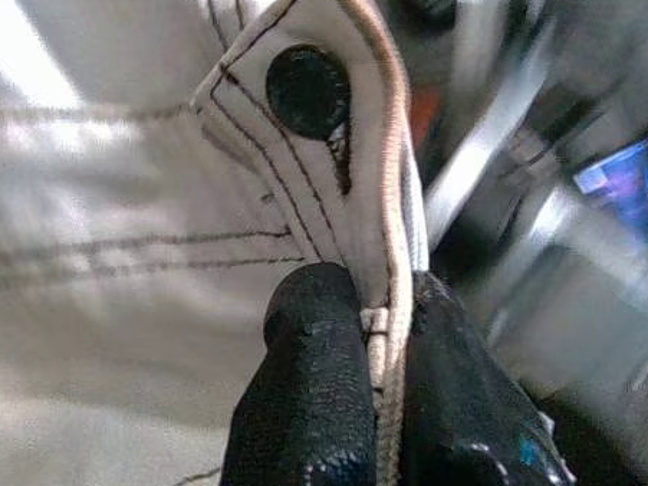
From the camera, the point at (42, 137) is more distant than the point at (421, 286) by 2.9 centimetres.
